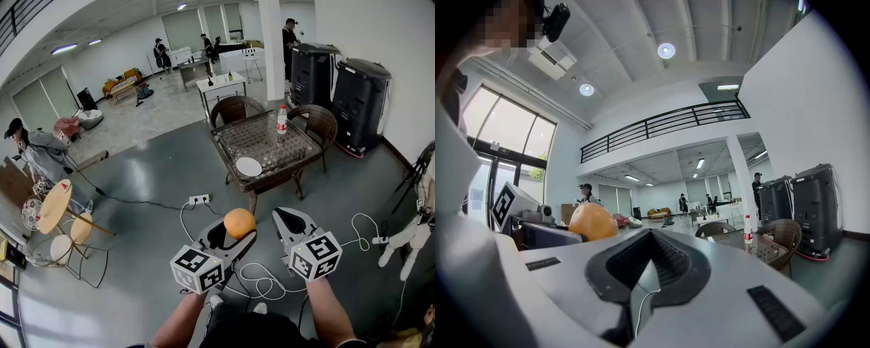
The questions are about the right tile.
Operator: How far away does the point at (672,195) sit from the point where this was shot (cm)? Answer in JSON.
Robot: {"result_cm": 598}
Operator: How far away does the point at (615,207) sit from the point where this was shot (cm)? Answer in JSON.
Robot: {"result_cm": 545}
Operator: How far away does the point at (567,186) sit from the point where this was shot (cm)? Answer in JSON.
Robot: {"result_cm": 306}
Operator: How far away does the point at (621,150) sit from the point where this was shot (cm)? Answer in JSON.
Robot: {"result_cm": 288}
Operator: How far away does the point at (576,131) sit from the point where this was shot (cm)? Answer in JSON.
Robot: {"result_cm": 356}
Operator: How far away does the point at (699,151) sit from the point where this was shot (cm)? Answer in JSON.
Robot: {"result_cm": 330}
